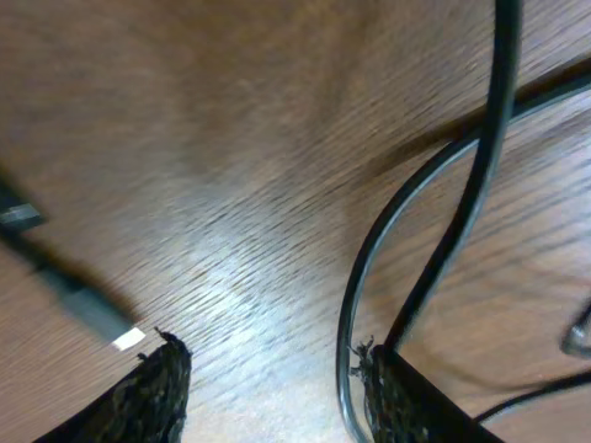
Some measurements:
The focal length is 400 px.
Relative to the camera, the point at [4, 129] sits at a depth of 9.8 cm.
The segment joining the point at [28, 139] and the point at [543, 423] has a length of 26.3 cm.
Going straight from the point at [445, 59] to the point at [4, 129] covers 10.9 cm.
The distance between the lens and the point at [543, 423] is 21.2 cm.
The camera's distance to the point at [28, 139] comes out to 10.0 cm.
The photo places the point at [445, 59] at a depth of 9.2 cm.
